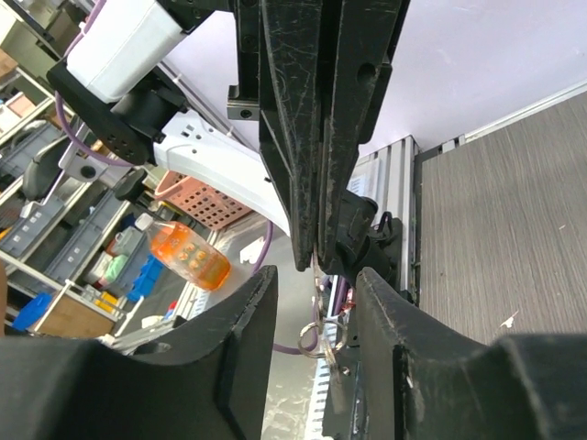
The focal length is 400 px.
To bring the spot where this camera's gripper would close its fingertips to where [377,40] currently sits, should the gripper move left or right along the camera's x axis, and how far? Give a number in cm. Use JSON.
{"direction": "right", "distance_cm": 2.3}

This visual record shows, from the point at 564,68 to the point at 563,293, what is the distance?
0.406 m

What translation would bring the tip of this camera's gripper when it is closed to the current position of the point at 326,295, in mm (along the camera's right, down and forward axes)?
(43, 93, 443)

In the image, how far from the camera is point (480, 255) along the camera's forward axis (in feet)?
1.479

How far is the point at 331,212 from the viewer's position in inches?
6.30

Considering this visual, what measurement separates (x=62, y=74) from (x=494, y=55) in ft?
1.890

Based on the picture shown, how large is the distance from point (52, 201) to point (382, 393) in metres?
4.050

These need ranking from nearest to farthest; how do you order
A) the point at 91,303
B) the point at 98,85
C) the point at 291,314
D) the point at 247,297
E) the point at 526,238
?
the point at 247,297 → the point at 98,85 → the point at 526,238 → the point at 291,314 → the point at 91,303

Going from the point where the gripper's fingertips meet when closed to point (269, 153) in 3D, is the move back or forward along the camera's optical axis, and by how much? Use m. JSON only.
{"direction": "forward", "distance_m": 0.055}

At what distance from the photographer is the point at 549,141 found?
1.603 ft

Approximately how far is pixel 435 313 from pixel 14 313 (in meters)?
3.689

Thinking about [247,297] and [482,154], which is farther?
[482,154]

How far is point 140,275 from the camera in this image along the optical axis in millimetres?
3576

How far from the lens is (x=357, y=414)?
1.383 ft

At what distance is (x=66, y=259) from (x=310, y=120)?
3.828 metres

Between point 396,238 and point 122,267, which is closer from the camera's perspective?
point 396,238

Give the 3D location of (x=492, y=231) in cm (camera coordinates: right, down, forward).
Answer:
(24.1, 1.4, 46.0)

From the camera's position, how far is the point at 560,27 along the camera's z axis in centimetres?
54.0

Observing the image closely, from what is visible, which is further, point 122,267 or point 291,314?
point 122,267

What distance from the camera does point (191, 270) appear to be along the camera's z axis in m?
0.792

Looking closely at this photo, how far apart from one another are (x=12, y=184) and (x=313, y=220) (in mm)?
3950

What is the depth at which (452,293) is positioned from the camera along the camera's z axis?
0.444 meters

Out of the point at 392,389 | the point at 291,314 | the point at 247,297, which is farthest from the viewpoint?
the point at 291,314

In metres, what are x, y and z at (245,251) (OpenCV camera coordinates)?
(-0.099, 0.067, 0.843)

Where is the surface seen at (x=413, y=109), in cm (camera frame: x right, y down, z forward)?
(21.2, -19.5, 68.8)

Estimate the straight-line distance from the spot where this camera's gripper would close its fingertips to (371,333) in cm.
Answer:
5.7

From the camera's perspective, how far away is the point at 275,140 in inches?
7.33
